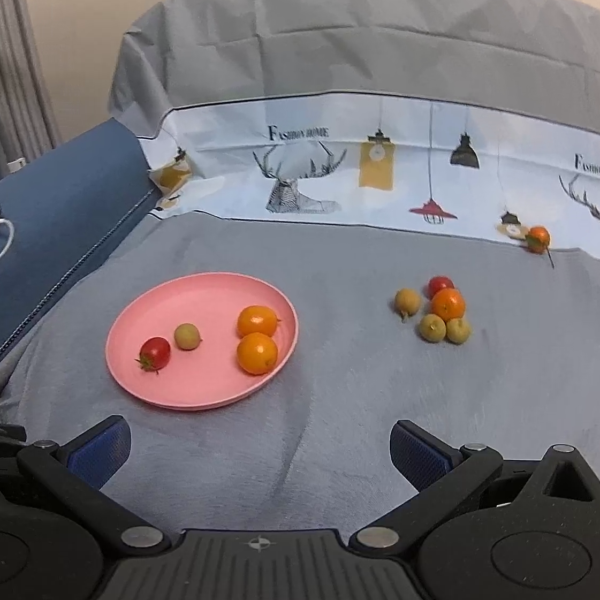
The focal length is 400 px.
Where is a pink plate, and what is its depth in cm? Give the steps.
Position in the image: (204, 378)
Edge pixels: (109, 369), (295, 312)
Size in the image = √((295 − 109)² + (369 − 312)²) = 195 px
Actual size ≈ 19.4 cm
Depth = focal length × actual size / size in the image = 400 × 19.4 / 195 = 39.8 cm
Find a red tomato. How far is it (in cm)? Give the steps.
Position in the image: (153, 358)
Edge pixels: (150, 371), (159, 337)
Size in the image = √((159 − 150)² + (371 − 337)²) = 35 px
Actual size ≈ 3.4 cm
Depth = focal length × actual size / size in the image = 400 × 3.4 / 35 = 38.9 cm
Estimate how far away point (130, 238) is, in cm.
60.3
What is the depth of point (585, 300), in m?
0.394
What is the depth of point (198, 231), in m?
0.597
